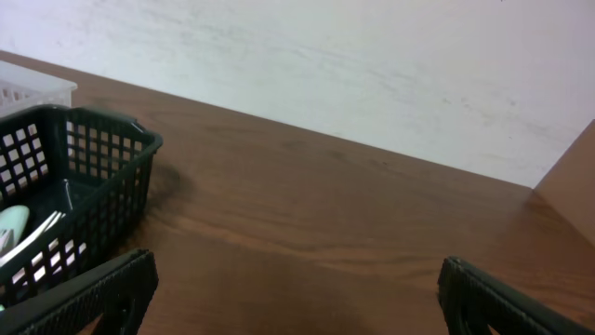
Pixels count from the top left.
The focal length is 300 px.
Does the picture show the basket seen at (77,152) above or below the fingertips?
In the picture, the basket seen at (77,152) is above the fingertips.

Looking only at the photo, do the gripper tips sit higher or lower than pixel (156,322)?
In the photo, the gripper tips appear higher than pixel (156,322).

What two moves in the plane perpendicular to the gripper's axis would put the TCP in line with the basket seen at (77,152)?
It's 23.0 cm left and 4.6 cm down.

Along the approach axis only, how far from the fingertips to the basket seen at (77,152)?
Roughly 21.8 cm.

